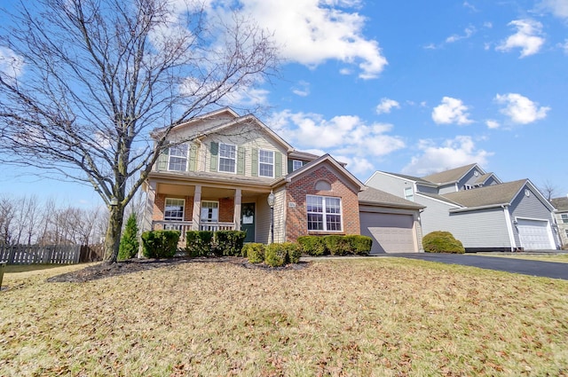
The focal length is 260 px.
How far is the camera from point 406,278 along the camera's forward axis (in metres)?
7.27

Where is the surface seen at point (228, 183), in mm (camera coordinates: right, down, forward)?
(-2815, -270, 13070)

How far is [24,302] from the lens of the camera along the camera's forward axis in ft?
18.1

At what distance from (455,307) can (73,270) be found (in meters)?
11.2

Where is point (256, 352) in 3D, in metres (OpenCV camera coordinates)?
(-0.40, 2.35, 3.68)

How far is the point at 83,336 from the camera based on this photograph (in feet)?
13.2

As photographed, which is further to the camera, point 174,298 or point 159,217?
point 159,217

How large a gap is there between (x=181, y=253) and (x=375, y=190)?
47.9 ft

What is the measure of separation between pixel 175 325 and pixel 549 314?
6.93 m

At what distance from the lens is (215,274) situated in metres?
7.57

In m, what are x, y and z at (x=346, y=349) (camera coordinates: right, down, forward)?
(0.93, 2.38, 3.82)

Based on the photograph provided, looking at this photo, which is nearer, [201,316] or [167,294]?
[201,316]

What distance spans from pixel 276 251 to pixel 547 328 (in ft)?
21.3

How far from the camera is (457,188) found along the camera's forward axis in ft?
90.0

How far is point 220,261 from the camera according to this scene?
384 inches

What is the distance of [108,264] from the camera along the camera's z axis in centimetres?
837

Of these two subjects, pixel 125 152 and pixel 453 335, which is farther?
pixel 125 152

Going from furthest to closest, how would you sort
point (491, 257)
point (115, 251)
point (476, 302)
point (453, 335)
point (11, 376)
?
point (491, 257), point (115, 251), point (476, 302), point (453, 335), point (11, 376)

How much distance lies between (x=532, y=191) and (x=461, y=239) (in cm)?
780

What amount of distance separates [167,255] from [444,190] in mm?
28758

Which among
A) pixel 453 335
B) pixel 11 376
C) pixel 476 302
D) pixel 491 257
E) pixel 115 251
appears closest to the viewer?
pixel 11 376

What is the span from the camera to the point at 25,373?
3.18m

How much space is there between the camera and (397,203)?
1677 cm
